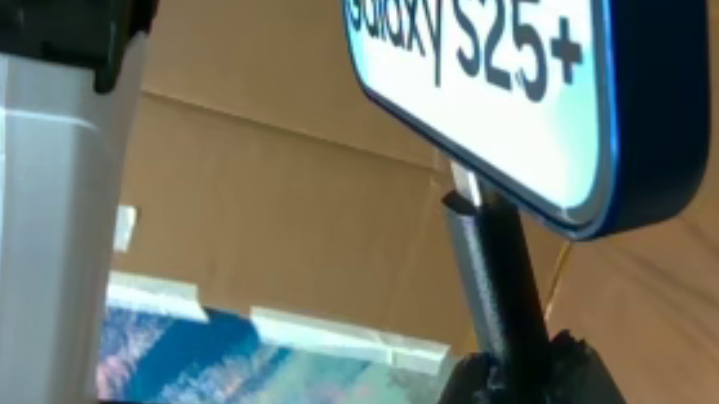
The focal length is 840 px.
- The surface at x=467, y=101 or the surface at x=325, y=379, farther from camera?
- the surface at x=325, y=379
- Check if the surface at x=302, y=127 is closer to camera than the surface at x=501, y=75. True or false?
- false
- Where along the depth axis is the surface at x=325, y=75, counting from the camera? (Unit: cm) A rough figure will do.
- approximately 93 centimetres
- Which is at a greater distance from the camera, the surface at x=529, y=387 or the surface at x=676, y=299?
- the surface at x=676, y=299
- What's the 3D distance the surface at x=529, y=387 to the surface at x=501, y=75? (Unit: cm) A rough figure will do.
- approximately 3 centimetres
